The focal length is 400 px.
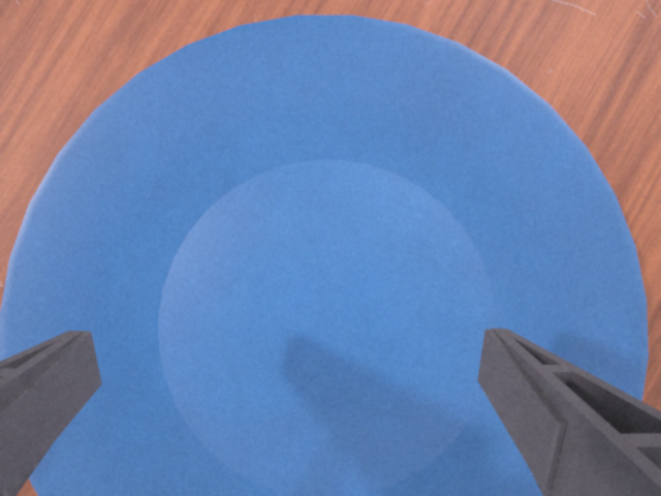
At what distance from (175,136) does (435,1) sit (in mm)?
129

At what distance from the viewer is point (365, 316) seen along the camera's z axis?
0.171 metres

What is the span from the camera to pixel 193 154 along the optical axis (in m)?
0.164

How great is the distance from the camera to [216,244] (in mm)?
170

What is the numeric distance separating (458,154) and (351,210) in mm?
50

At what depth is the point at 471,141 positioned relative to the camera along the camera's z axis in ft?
0.541

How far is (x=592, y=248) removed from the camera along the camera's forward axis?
16.1 cm

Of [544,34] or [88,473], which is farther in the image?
[544,34]

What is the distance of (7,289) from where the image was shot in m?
0.152

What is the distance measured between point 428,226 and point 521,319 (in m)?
0.056

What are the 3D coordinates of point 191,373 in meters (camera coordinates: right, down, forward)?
(-0.059, 0.053, 0.169)

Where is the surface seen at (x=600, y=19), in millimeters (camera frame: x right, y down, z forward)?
(122, -103, 180)

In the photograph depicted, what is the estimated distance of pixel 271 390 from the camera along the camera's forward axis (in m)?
0.170

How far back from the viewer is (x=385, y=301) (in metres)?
0.171

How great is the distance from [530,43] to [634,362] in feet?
0.466

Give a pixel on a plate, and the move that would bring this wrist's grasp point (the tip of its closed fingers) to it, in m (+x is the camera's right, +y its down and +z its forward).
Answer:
[317,267], offset (0.005, -0.022, 0.061)
